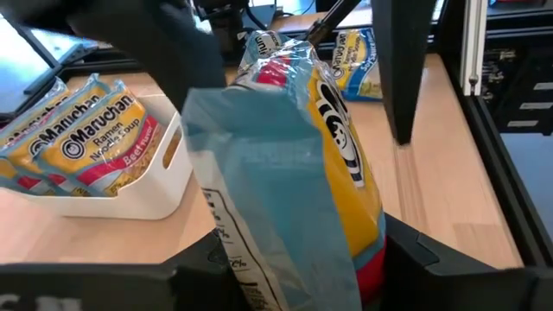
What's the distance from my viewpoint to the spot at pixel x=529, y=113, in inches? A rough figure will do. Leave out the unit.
20
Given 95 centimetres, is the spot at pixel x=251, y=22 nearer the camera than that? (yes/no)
Yes
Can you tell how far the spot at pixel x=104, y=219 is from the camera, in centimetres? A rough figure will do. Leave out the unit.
34
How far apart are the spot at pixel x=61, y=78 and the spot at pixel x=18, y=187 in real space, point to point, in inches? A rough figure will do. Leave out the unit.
15
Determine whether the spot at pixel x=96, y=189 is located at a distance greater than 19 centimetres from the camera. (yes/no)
Yes
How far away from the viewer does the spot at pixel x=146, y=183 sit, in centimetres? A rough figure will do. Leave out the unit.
28
